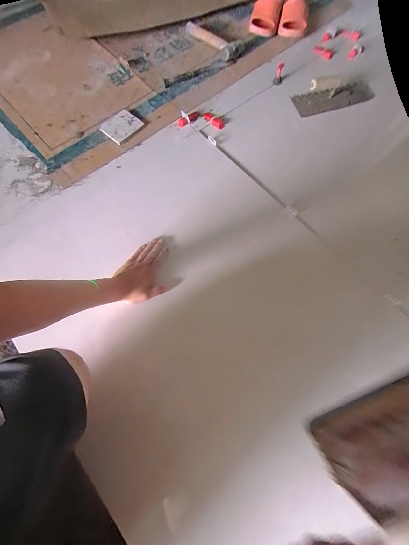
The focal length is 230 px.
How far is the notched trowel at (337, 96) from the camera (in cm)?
79.9
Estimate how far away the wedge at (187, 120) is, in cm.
77.0
